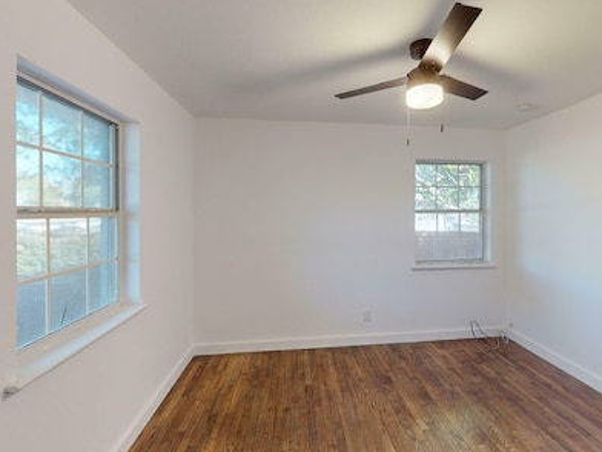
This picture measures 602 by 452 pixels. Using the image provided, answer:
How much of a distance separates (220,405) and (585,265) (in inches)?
120

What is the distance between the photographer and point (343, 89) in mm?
2527

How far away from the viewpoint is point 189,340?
3452 millimetres

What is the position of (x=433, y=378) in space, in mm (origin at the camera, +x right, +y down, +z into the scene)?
(1125, 1256, 2799)

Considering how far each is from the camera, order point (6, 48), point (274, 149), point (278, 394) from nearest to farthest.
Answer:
point (6, 48)
point (278, 394)
point (274, 149)

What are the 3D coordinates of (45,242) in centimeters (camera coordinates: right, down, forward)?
(-111, 7, 170)

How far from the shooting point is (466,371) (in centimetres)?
289

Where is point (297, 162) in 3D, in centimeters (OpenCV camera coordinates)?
(0, -65, 352)

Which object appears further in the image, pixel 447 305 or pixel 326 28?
pixel 447 305

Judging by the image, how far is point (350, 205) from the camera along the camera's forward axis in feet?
11.7

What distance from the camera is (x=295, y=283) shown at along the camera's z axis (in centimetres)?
358

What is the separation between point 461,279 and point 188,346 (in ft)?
9.33

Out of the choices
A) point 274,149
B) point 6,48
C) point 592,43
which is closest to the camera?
point 6,48

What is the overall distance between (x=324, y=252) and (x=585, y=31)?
105 inches

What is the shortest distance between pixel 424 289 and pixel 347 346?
3.31 feet

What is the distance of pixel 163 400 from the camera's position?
2.71m

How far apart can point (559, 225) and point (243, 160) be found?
303 cm

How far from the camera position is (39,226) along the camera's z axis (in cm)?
167

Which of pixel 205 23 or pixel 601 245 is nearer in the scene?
pixel 205 23

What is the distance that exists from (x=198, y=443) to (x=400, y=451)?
1192 millimetres

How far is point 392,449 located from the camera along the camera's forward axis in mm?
2022

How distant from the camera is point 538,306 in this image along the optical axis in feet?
10.4

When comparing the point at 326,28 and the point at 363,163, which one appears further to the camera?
the point at 363,163
